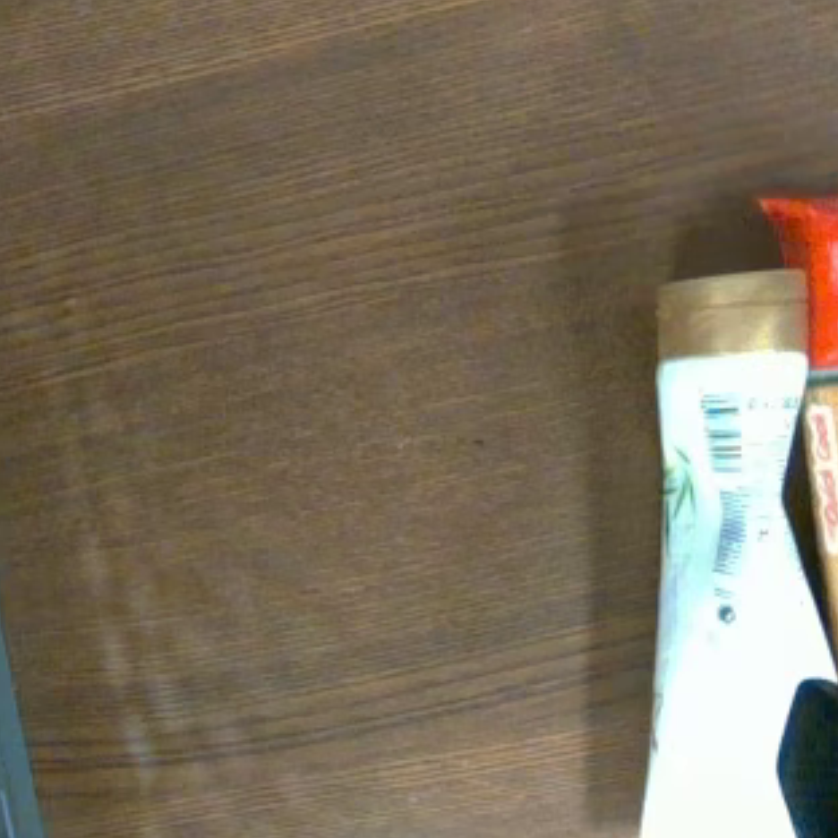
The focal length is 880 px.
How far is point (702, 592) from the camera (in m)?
0.300
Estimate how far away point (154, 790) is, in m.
0.355
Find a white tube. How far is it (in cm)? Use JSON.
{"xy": [739, 621], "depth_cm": 29.6}
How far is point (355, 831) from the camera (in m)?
0.345
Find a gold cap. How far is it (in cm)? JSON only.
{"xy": [726, 315], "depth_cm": 29.3}
